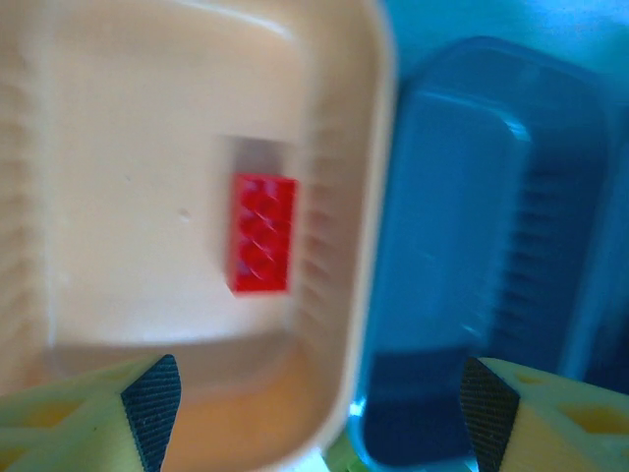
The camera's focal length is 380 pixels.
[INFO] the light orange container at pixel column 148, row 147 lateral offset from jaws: 88 millimeters to the left
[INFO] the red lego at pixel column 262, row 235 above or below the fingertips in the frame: above
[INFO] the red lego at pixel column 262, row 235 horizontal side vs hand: left
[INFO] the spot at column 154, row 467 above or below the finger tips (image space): below
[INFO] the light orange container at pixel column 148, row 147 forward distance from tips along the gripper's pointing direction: 124 millimeters
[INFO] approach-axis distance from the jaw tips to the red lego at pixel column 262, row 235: 114 millimeters
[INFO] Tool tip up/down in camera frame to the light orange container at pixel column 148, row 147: up
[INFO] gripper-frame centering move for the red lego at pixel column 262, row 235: 31 millimeters to the left and 20 millimeters down
